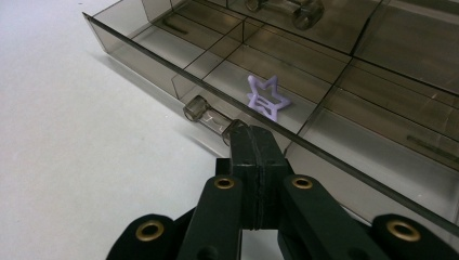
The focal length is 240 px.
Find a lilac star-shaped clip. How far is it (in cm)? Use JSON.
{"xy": [260, 104], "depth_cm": 14.2}
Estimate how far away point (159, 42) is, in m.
0.180
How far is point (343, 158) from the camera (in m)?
0.121
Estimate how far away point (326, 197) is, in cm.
6.0
